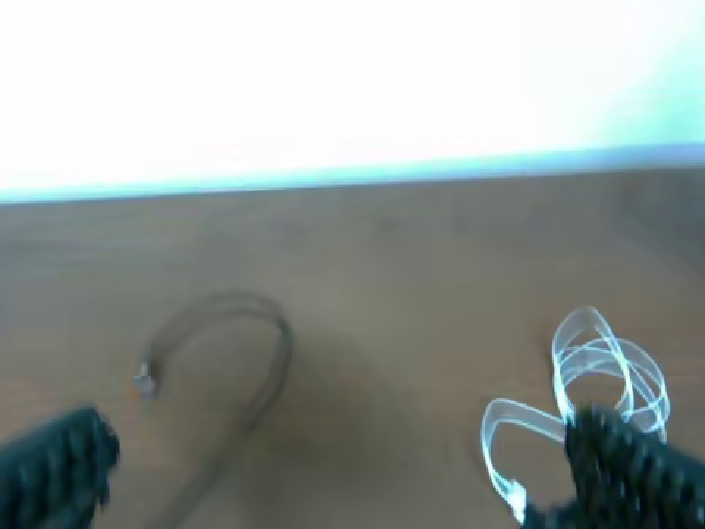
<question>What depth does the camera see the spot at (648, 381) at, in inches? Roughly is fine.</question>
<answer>I'd estimate 17 inches.</answer>
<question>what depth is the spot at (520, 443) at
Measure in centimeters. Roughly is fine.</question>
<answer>I'd say 38 centimeters.</answer>
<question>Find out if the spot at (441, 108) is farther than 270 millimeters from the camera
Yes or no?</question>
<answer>Yes</answer>
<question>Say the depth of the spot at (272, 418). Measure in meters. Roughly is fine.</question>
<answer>I'd say 0.38 meters.</answer>
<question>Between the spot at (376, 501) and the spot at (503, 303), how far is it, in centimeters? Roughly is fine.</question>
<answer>Best guess: 23 centimeters.</answer>
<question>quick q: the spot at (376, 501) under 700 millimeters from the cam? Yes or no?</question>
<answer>Yes</answer>
